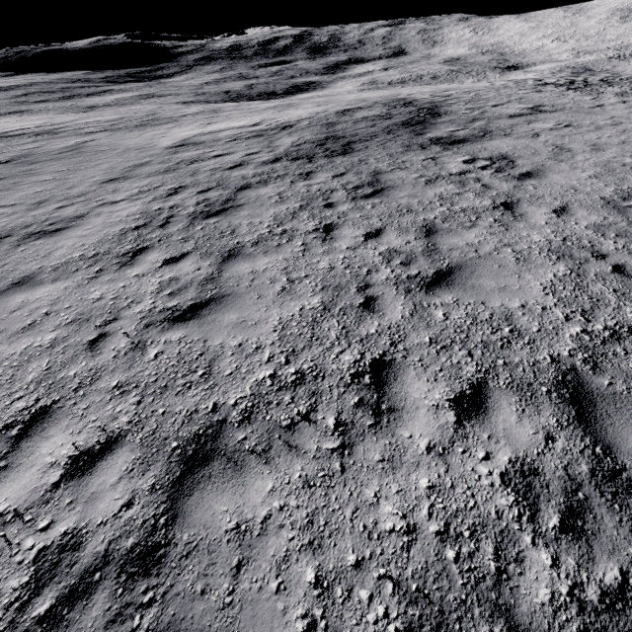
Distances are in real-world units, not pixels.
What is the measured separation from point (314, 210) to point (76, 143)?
16400 millimetres

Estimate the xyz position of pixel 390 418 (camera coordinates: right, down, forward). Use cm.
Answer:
(81, 111, 342)

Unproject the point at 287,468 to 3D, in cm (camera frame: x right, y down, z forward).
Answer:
(-28, 149, 310)

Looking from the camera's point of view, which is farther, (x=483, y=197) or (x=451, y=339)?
(x=483, y=197)

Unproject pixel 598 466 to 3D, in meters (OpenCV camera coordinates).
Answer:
(2.61, 1.39, 2.92)

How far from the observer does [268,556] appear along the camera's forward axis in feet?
8.46

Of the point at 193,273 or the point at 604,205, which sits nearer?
the point at 193,273

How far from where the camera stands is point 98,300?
18.1 feet

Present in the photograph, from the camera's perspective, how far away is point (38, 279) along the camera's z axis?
6.21m

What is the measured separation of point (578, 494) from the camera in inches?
109

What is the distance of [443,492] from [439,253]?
4.24 m

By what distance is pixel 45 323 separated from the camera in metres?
5.12

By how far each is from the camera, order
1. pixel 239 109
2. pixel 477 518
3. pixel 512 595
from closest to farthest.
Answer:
pixel 512 595 < pixel 477 518 < pixel 239 109

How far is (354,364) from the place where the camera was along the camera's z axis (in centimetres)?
401

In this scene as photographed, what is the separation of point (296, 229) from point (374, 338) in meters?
3.74

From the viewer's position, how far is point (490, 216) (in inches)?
270

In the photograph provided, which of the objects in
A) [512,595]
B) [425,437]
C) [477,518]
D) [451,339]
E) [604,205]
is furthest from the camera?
[604,205]

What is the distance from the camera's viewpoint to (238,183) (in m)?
9.90

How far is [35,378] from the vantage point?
4227 mm

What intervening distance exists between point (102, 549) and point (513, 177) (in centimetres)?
1089

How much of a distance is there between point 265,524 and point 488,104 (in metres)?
22.9

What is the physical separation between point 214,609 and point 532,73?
104m
